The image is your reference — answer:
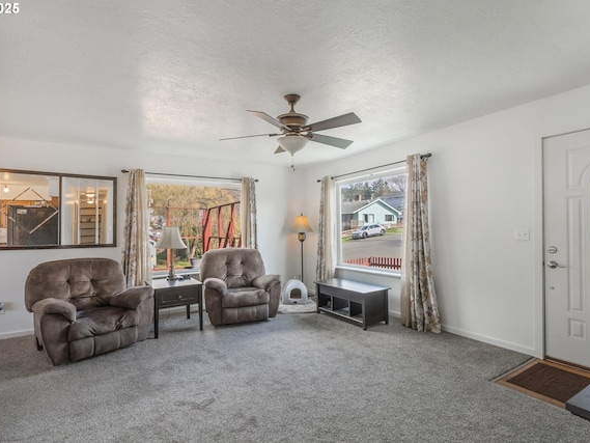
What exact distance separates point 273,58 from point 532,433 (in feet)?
9.63

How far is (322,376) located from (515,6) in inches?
114

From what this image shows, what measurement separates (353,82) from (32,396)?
351cm

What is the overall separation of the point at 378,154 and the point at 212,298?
308cm

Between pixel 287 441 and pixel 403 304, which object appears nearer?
pixel 287 441

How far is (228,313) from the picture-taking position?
4.38 metres

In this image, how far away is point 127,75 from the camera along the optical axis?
2600mm

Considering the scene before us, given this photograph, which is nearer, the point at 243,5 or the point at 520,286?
the point at 243,5

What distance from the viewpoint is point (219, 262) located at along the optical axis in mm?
4914

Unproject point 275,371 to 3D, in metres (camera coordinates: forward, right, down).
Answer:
(3.01, -0.17, 1.34)

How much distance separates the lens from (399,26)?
1992mm

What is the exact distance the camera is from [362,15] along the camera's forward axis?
1882 millimetres

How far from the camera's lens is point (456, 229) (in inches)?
153

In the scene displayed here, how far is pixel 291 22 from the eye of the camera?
1.95 m

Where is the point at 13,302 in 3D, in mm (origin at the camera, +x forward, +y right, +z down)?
(4259, -3457, 997)

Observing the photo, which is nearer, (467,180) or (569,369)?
(569,369)

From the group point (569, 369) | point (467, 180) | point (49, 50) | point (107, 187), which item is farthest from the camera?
point (107, 187)

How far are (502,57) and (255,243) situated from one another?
4257mm

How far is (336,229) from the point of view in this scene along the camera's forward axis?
5963 millimetres

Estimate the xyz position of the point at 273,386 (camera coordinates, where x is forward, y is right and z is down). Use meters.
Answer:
(2.74, -0.17, 1.33)

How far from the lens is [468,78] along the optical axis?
2661mm

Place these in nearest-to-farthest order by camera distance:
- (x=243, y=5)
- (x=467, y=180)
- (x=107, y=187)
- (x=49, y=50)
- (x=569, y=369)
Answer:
1. (x=243, y=5)
2. (x=49, y=50)
3. (x=569, y=369)
4. (x=467, y=180)
5. (x=107, y=187)

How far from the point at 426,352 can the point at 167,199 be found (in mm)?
4348
